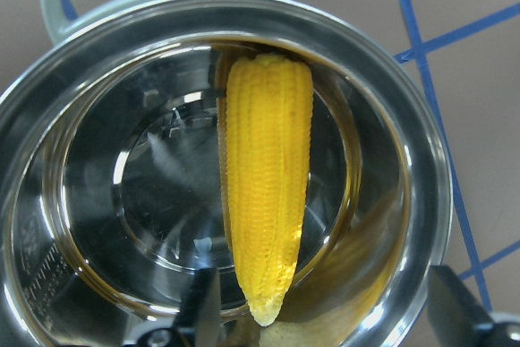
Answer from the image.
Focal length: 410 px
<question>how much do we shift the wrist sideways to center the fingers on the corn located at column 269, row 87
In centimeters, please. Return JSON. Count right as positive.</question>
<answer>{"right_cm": -2.3}</answer>
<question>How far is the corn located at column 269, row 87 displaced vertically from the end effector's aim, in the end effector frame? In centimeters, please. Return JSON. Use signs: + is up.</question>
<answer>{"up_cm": 7.5}</answer>
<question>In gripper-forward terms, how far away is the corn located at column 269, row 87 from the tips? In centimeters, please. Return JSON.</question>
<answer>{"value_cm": 6.9}</answer>
